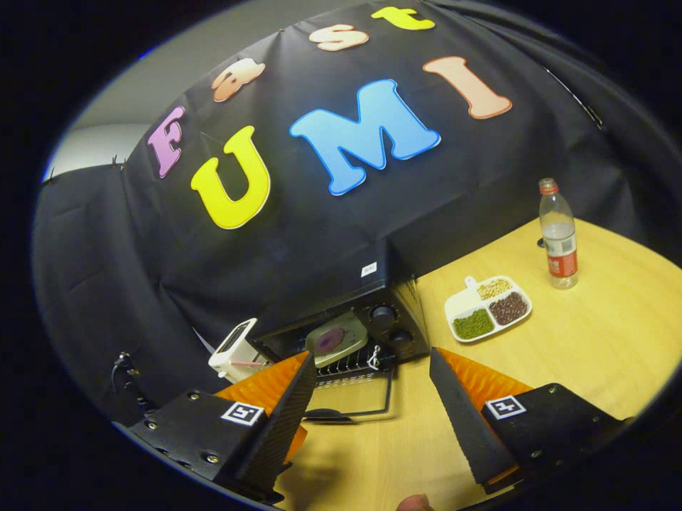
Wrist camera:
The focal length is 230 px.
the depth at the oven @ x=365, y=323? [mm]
350 mm.
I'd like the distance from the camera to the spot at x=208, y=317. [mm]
796 mm.
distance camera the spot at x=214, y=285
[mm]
758 mm.
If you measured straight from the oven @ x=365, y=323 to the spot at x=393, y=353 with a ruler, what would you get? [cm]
9.8 cm.
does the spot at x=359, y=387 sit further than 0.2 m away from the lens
Yes.
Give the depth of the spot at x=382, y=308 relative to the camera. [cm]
32.4 cm.
